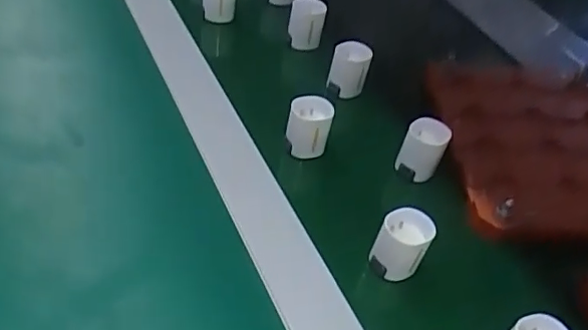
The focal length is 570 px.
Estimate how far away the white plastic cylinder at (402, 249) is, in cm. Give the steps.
Endpoints: (421, 210), (382, 278)
Physical size ≈ 4.8 cm
Apparent size = √((421 − 382)² + (278 − 210)²) = 78 px
Depth = focal length × physical size / apparent size = 570 × 4.8 / 78 = 35.1 cm
